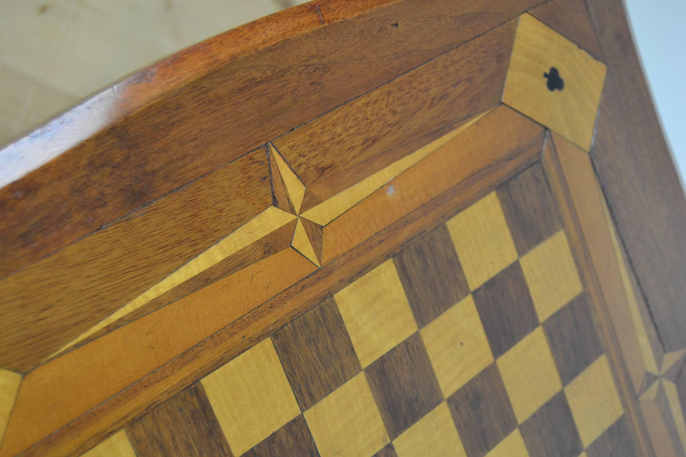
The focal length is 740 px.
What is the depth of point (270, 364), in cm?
37.7
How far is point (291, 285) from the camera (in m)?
0.38
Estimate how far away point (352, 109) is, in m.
0.37
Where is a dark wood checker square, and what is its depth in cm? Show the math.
Position in the image: (317, 353)
Endpoints: (308, 408), (322, 302)
Size in pixels = √((322 − 308)² + (408 − 302)²) = 107 px
True size ≈ 5.6 cm
Depth = focal length × true size / size in pixels = 740 × 5.6 / 107 = 38.7 cm
